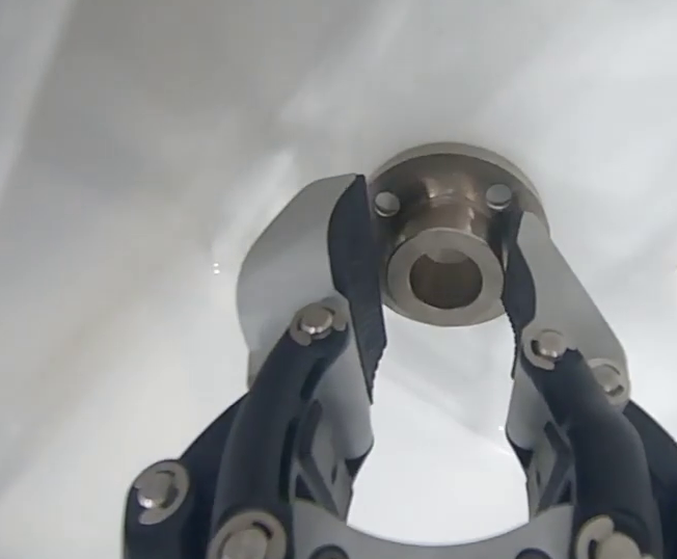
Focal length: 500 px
In camera coordinates, the flanged metal bushing at (x=449, y=287) has a depth of 0.135 metres.
Out of the surface at (x=139, y=447) and the surface at (x=137, y=312), closest to the camera is the surface at (x=137, y=312).
The camera is separated from the surface at (x=115, y=162) by 0.150 metres.
In this image, the depth of the surface at (x=630, y=294) is roughly 0.147 metres.
The surface at (x=547, y=550) has a depth from the camera of 0.062 metres.
The depth of the surface at (x=546, y=371) is 0.085 metres.
The camera sees the surface at (x=86, y=232) at a depth of 0.168 metres.
